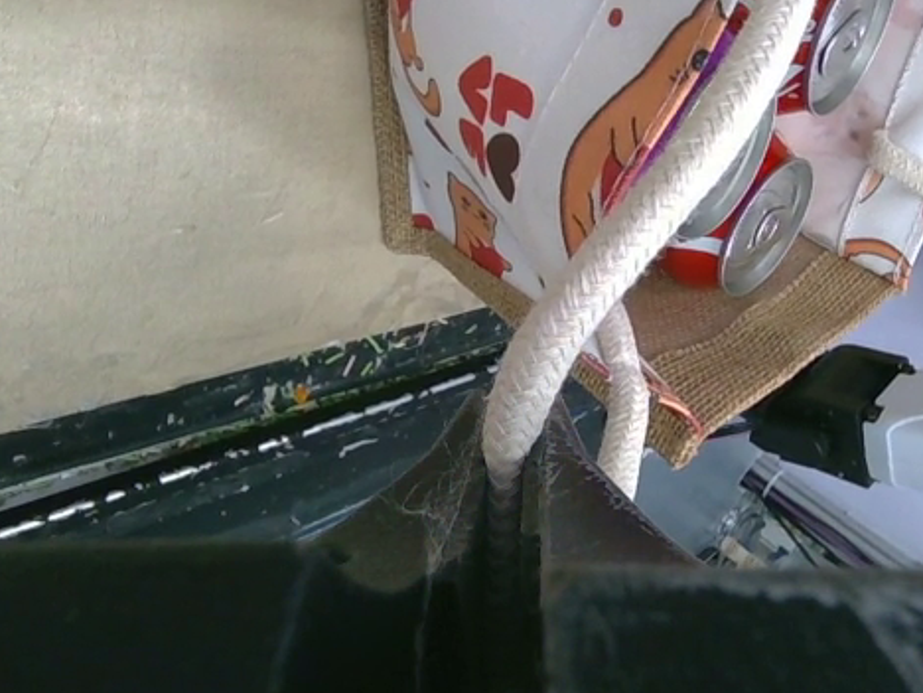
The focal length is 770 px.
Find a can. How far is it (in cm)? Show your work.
Pixel: (740, 253)
Endpoints: (695, 285), (809, 167)
Apparent size = sqrt((809 - 695)^2 + (285 - 167)^2) = 164 px
Actual size: about 5.8 cm
Depth = focal length * actual size / apparent size = 770 * 5.8 / 164 = 27.2 cm
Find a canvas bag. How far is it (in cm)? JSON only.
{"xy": [531, 32], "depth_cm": 17.0}
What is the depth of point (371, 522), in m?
0.083
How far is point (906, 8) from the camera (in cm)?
26.6
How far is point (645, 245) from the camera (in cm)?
10.4
